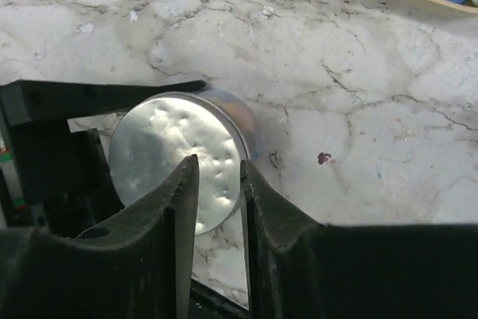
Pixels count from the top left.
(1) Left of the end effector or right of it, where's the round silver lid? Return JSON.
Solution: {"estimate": "left"}
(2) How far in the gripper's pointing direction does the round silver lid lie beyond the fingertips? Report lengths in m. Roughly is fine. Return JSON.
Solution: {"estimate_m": 0.04}
